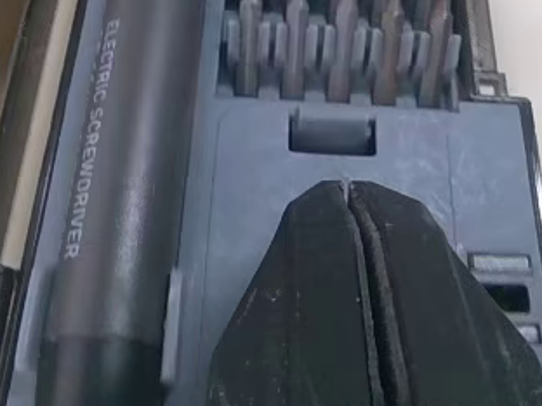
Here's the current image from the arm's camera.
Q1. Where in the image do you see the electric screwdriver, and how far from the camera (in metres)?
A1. <127, 132>, 0.102 metres

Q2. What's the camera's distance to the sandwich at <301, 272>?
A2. can't see any sandwich

